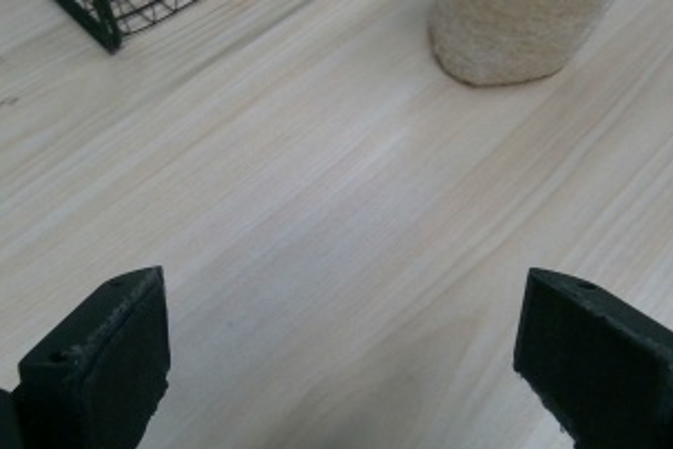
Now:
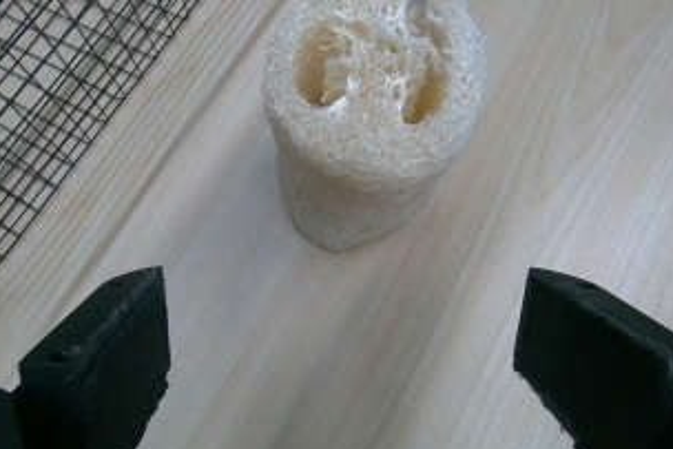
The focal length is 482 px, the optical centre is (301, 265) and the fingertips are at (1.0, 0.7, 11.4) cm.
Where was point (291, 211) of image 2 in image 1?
[434, 45]
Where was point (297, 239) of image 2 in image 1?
[436, 71]
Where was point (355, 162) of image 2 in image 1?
out of view
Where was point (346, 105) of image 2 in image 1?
out of view
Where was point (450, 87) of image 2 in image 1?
out of view
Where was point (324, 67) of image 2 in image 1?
out of view
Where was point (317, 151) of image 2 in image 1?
out of view
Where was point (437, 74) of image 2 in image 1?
out of view
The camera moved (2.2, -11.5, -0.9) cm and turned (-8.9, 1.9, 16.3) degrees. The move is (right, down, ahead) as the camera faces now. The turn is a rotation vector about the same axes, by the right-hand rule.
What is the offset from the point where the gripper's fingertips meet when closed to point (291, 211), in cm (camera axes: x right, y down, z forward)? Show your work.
Match in image 1: (434, 45)
Lens distortion: small
With the camera's turn undone = (434, 45) rotated by (8.9, -1.9, -16.3) degrees = (345, -80)
Parallax in y = -80 - 211 = -291 px
Pixels from centre = -80 - 265 = -345 px
Depth = (focal length · move down - pixels from centre · move ahead) / parallax = (482 · (-11.5) - (-345) · (-0.9)) / (-291) = (-5543 - 310.5) / (-291) = -5853.5 / (-291) = 20.1 cm
Right of the camera = (x - centre x) · depth / focal length = (291 - 301) · 20.1 / 482 = -0.4 cm
Down from the camera = (y - centre y) · depth / focal length = (211 - 265) · 20.1 / 482 = -2.3 cm
Offset = (right, down, depth) - fingertips = (-0.4, -2.3, 20.1) - (1.0, 0.7, 11.4) = (-1.4, -3.0, 8.7) cm
If I closed now, would that point be between the fingertips? no
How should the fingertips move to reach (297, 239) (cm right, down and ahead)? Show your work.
Match in image 1: (436, 71)
Lens distortion: small
With the camera's turn undone = (436, 71) rotated by (8.9, -1.9, -16.3) degrees = (354, -51)
Parallax in y = -51 - 239 = -290 px
Pixels from centre = -51 - 265 = -316 px
Depth = (focal length · move down - pixels from centre · move ahead) / parallax = (482 · (-11.5) - (-316) · (-0.9)) / (-290) = (-5543 - 284.4) / (-290) = -5827.4 / (-290) = 20.1 cm
Right of the camera = (x - centre x) · depth / focal length = (297 - 301) · 20.1 / 482 = -0.2 cm
Down from the camera = (y - centre y) · depth / focal length = (239 - 265) · 20.1 / 482 = -1.1 cm
Offset = (right, down, depth) - fingertips = (-0.2, -1.1, 20.1) - (1.0, 0.7, 11.4) = (-1.2, -1.8, 8.7) cm
If I closed now, would that point be between the fingertips? no
